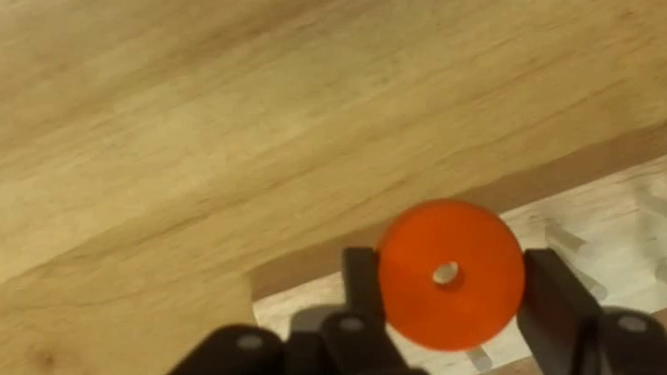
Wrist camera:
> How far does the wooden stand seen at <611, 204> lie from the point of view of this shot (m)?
0.240 metres
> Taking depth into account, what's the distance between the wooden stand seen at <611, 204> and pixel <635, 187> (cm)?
1.0 centimetres
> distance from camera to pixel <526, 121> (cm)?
24.1 centimetres
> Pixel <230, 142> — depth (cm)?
23.5 centimetres
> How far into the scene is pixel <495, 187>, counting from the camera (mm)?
245 millimetres
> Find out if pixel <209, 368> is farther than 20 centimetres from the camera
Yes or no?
no
